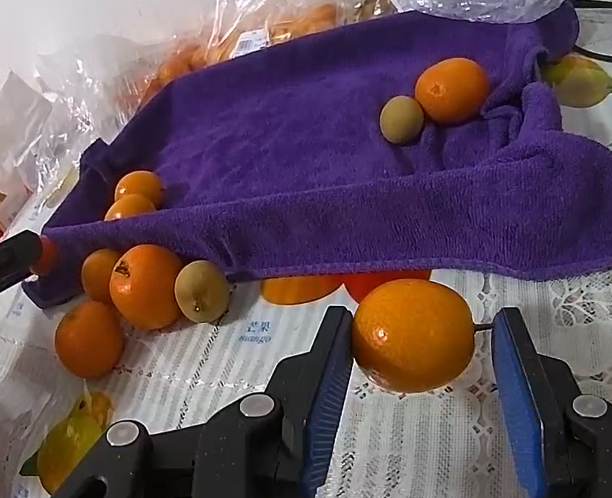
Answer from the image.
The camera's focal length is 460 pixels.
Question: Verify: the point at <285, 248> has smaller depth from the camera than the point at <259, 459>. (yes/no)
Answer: No

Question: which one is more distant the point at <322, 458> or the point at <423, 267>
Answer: point at <423, 267>

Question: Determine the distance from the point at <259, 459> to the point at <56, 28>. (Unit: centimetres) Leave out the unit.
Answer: 83

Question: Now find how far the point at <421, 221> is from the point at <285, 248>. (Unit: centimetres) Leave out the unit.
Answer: 6

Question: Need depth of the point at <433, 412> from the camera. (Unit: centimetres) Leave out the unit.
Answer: 14

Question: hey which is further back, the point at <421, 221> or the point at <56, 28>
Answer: point at <56, 28>

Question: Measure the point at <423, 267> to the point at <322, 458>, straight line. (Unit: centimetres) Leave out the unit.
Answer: 11

